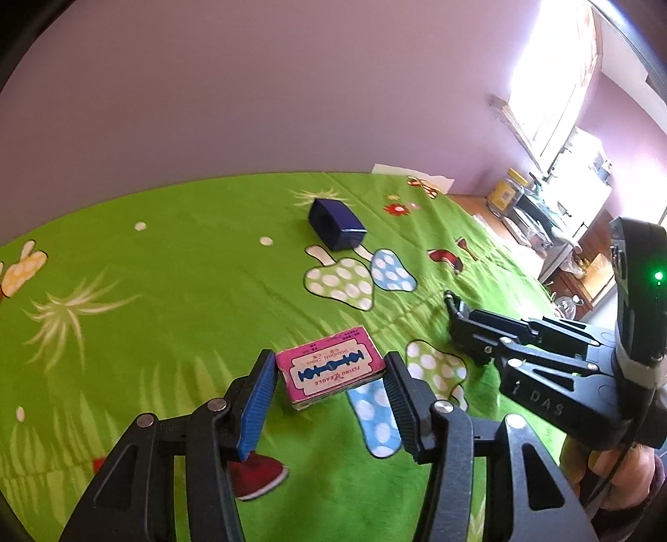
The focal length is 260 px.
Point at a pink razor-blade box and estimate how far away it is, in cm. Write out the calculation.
Pixel: (332, 371)
Endpoints: (284, 382), (375, 346)
Span in the image = √((375 - 284)² + (382 - 346)²) = 98 px
Real span ≈ 4.5 cm
Depth = focal length × real span / span in the image = 260 × 4.5 / 98 = 11.9 cm
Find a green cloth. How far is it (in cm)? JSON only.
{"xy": [167, 292], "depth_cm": 14.0}
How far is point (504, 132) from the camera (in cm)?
49.5
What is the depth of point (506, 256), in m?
0.327
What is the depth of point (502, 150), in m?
0.570
